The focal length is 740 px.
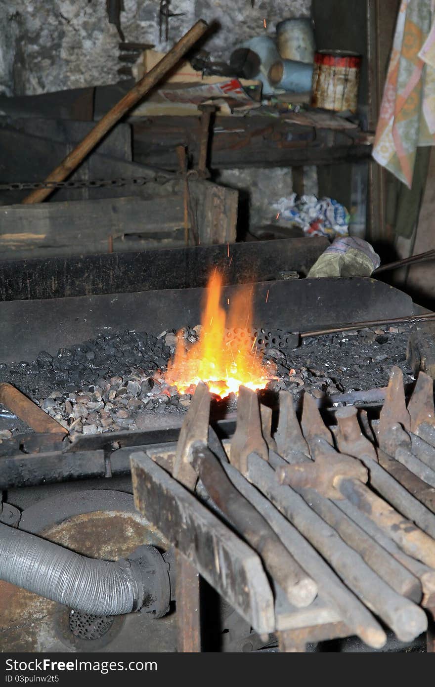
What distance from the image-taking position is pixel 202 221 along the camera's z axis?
17.1 ft

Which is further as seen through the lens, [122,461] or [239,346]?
[239,346]

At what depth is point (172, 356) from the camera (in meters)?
3.47

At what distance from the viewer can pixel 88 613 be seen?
8.81 ft

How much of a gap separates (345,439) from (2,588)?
1.54 metres

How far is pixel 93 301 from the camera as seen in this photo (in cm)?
353

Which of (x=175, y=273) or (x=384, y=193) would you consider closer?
(x=175, y=273)

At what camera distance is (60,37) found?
22.7 feet

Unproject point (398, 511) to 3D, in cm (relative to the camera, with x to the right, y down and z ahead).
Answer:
(41, 38, 168)

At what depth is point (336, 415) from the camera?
1896mm

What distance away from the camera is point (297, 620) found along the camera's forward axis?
1.39 m

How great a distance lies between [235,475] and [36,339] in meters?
1.90

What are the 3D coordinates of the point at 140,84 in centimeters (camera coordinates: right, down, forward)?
(-57, -192, 550)

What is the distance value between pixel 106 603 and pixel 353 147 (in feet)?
17.5

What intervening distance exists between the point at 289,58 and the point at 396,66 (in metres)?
1.46

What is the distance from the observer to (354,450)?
1877mm

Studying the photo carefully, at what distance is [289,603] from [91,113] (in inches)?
244

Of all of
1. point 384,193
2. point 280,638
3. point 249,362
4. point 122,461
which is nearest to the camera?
point 280,638

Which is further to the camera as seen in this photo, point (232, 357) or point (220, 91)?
point (220, 91)

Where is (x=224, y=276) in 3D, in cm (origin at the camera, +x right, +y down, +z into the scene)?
(4, -40, 443)

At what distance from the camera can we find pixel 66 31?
22.6 feet

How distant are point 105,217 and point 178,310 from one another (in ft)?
5.20

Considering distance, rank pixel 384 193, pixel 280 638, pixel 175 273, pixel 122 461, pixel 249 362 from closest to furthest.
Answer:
pixel 280 638, pixel 122 461, pixel 249 362, pixel 175 273, pixel 384 193
